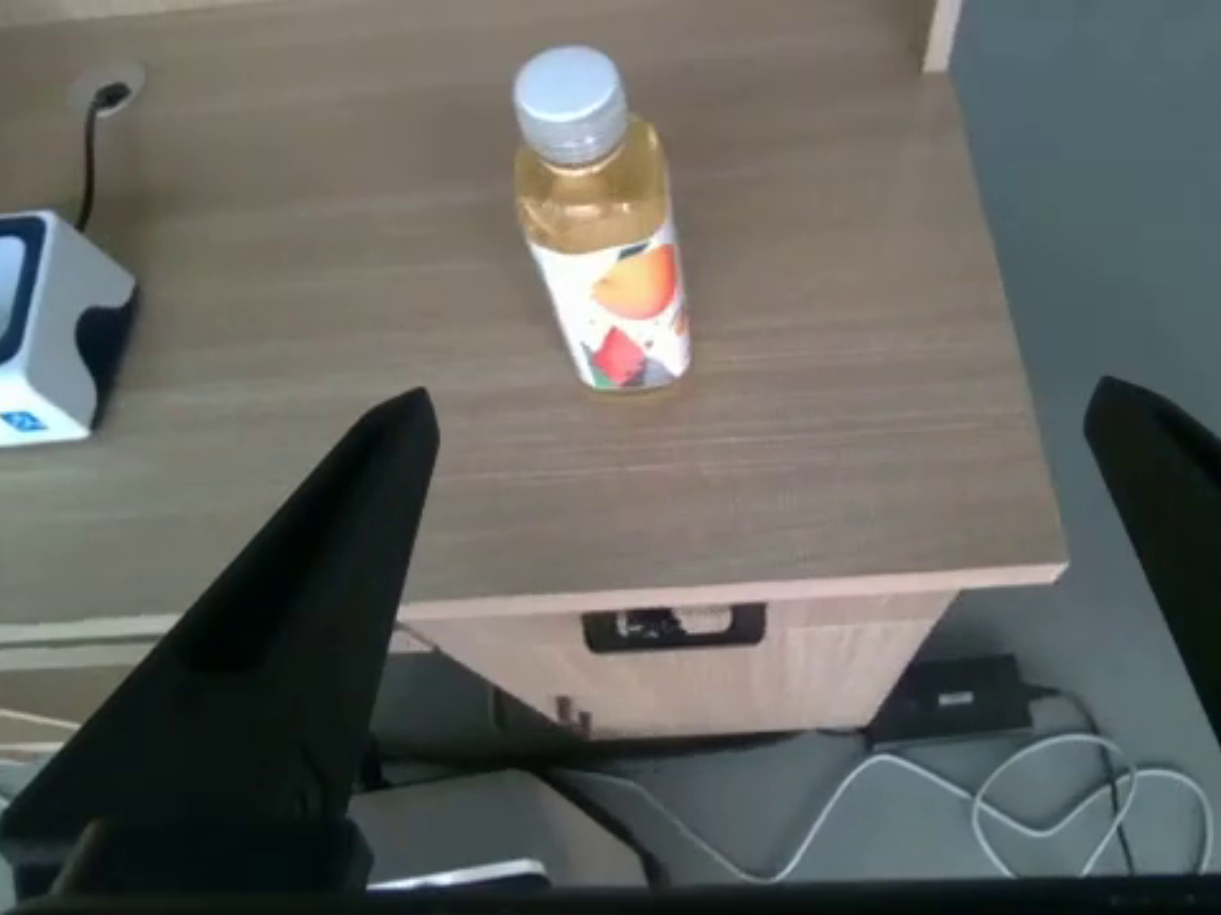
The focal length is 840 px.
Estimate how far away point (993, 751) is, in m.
1.031
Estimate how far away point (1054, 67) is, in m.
1.444
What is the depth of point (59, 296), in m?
0.445
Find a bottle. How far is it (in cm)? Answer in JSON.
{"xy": [588, 163], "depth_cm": 31.8}
